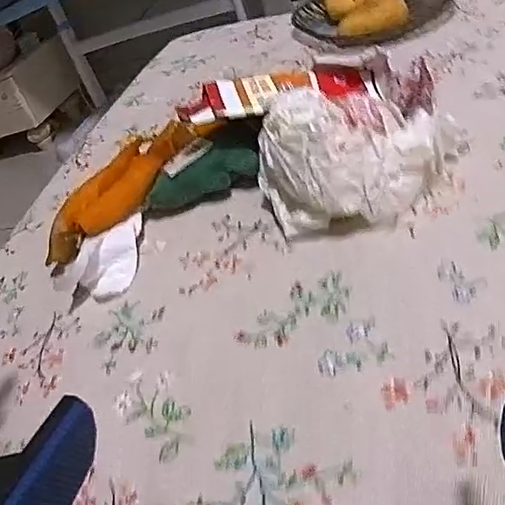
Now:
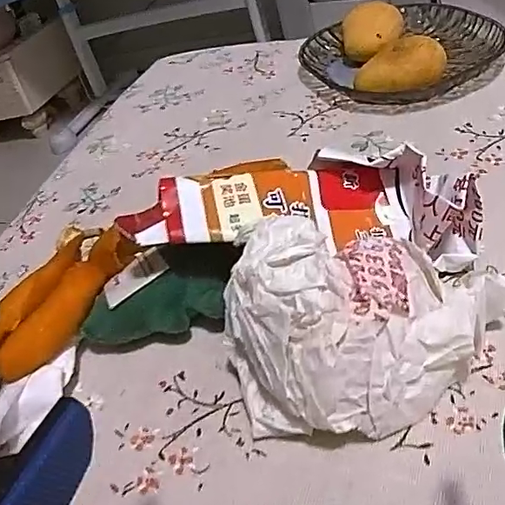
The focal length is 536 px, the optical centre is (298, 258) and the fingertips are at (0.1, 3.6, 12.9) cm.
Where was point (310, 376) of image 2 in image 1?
[323, 171]
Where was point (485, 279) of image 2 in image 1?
[438, 117]
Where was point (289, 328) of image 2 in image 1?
[306, 144]
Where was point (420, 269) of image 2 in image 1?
[391, 114]
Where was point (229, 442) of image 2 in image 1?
[269, 247]
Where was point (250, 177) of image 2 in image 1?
[269, 77]
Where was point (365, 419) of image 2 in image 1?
[364, 203]
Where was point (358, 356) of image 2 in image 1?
[354, 155]
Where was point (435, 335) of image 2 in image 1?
[405, 144]
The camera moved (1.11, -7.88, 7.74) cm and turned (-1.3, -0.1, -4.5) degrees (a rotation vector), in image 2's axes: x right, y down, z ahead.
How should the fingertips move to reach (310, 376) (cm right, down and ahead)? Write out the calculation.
Match in image 1: (323, 171)
Lens distortion: small
Without the rotation = (323, 171) rotated by (1.3, 0.1, 4.5) degrees = (331, 161)
Shift in y = 161 - 376 = -215 px
Pixels from centre = 161 - 258 = -97 px
Depth = (focal length × move down - pixels from centre × move ahead) / shift = (536 × (-7.88) - (-97) × 7.74) / (-215) = (-4223.68 - (-750.78)) / (-215) = -3472.9 / (-215) = 16.2 cm
Right of the camera = (x - centre x) × depth / focal length = (310 - 298) × 16.2 / 536 = 0.4 cm
Down from the camera = (y - centre y) × depth / focal length = (376 - 258) × 16.2 / 536 = 3.6 cm
From the fingertips = (right, down, depth) - fingertips = (0.4, 3.6, 16.2) - (0.1, 3.6, 12.9) = (0.3, 0.0, 3.3) cm
Between the fingers? no
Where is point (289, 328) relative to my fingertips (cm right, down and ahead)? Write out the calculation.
Match in image 1: (306, 144)
Lens distortion: small
Without the rotation = (306, 144) rotated by (1.3, 0.1, 4.5) degrees = (316, 132)
Shift in y = 132 - 328 = -196 px
Pixels from centre = 132 - 258 = -126 px
Depth = (focal length × move down - pixels from centre × move ahead) / shift = (536 × (-7.88) - (-126) × 7.74) / (-196) = (-4223.68 - (-975.24)) / (-196) = -3248.44 / (-196) = 16.6 cm
Right of the camera = (x - centre x) × depth / focal length = (289 - 298) × 16.6 / 536 = -0.3 cm
Down from the camera = (y - centre y) × depth / focal length = (328 - 258) × 16.6 / 536 = 2.2 cm
From the fingertips = (right, down, depth) - fingertips = (-0.3, 2.2, 16.6) - (0.1, 3.6, 12.9) = (-0.4, -1.4, 3.7) cm
Between the fingers? no
